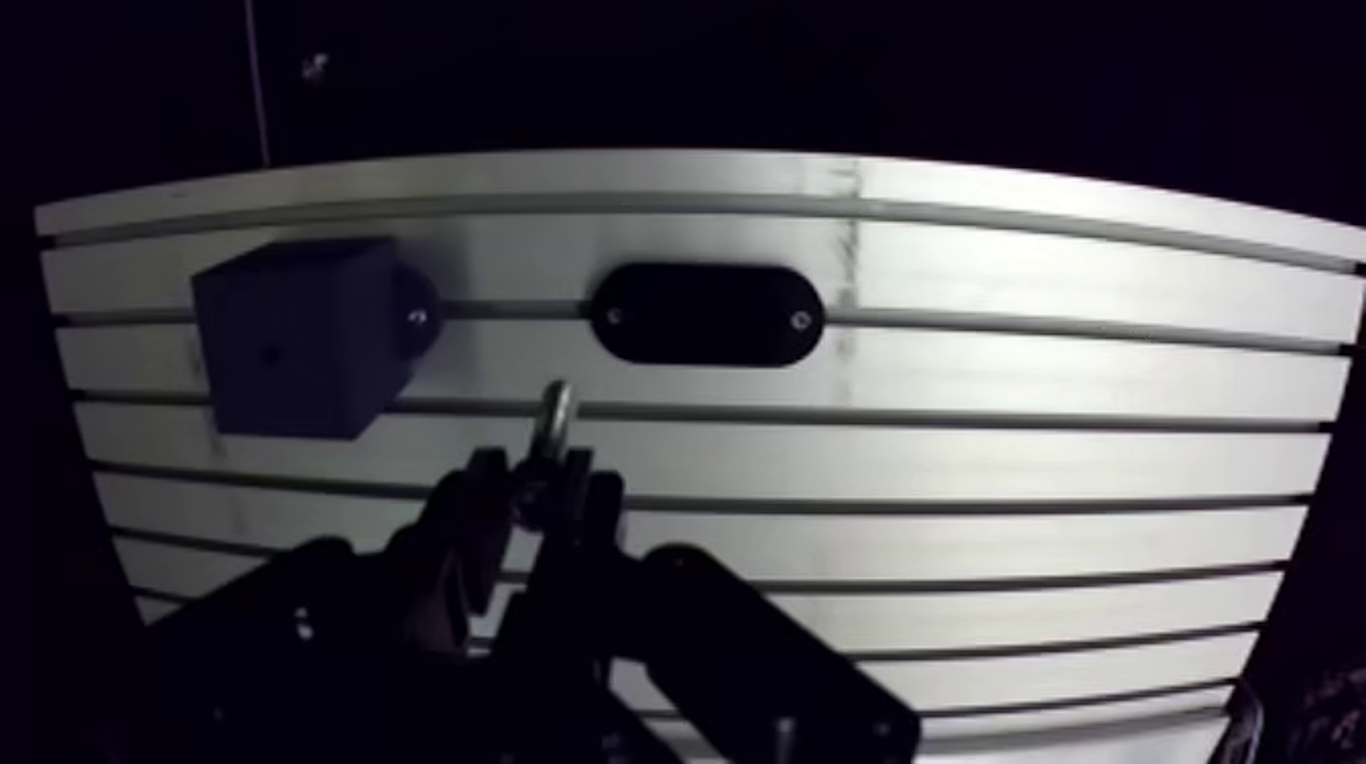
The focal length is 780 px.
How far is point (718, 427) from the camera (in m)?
0.38
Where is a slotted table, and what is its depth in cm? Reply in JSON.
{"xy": [1015, 448], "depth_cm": 37.1}
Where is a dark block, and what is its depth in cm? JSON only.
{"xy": [295, 340], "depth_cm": 29.4}
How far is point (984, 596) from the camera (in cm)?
40.6
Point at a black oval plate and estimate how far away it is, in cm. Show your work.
Position in the image: (702, 315)
Opposite edges: (700, 364), (703, 262)
Size in pixels = √((703 − 700)² + (364 − 262)²) = 102 px
True size ≈ 4.5 cm
Depth = focal length × true size / size in pixels = 780 × 4.5 / 102 = 34.4 cm
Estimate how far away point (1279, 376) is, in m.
0.34
